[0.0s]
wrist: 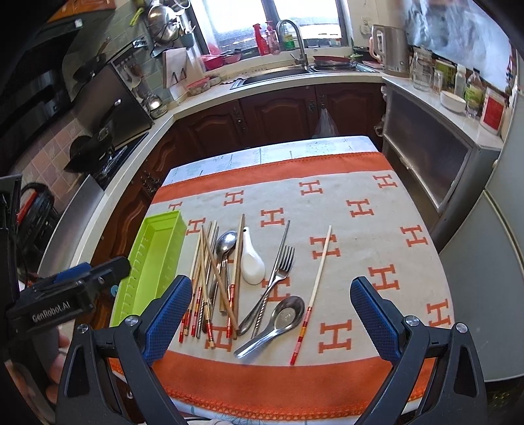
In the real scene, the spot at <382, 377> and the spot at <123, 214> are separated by 782 mm, point to point.
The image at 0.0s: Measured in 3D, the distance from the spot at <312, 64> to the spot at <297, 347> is 1485 mm.
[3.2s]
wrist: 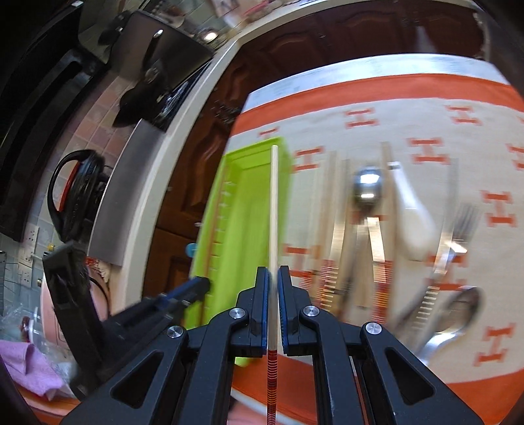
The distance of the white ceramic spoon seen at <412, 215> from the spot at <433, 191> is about 51 mm.
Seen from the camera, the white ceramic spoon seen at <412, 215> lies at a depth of 173 mm.
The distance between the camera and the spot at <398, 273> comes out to 179 mm.
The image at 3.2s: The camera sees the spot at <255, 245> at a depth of 293 mm.
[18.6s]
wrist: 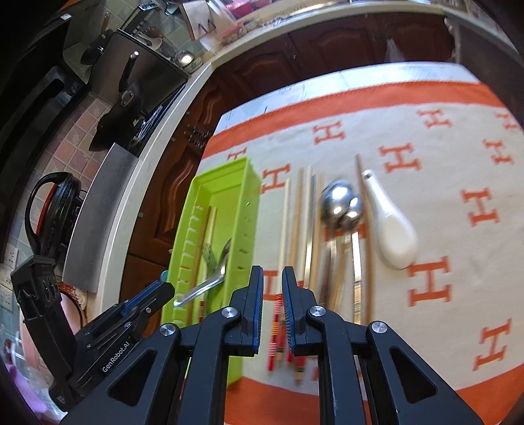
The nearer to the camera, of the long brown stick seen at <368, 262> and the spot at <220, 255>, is the long brown stick seen at <368, 262>.
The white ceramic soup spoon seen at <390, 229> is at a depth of 170 mm.
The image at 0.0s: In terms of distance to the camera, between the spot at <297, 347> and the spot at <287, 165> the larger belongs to the spot at <287, 165>.
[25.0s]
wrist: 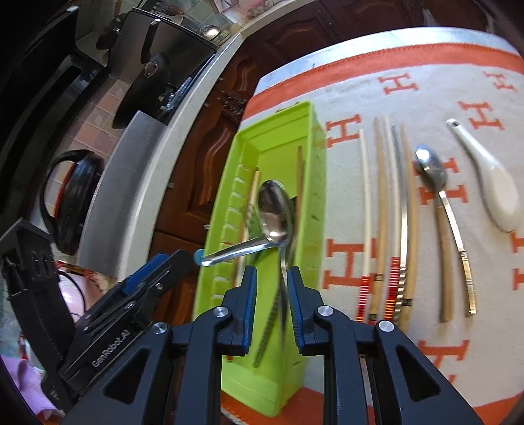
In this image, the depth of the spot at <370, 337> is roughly 65 mm.
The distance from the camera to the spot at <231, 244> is 234 mm.
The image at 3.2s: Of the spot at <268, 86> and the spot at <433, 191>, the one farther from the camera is the spot at <268, 86>.
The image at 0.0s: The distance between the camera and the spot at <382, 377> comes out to 185 mm.
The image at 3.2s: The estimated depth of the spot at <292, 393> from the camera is 187 mm.
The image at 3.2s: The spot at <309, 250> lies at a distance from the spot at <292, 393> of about 193 mm.
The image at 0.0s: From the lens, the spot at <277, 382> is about 218 mm away.
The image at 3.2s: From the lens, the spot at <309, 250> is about 246 mm away.
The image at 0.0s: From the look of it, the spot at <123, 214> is 540 mm from the camera.
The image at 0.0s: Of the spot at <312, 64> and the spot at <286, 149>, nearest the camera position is the spot at <286, 149>.
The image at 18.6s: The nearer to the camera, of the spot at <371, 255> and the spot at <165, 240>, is the spot at <371, 255>.
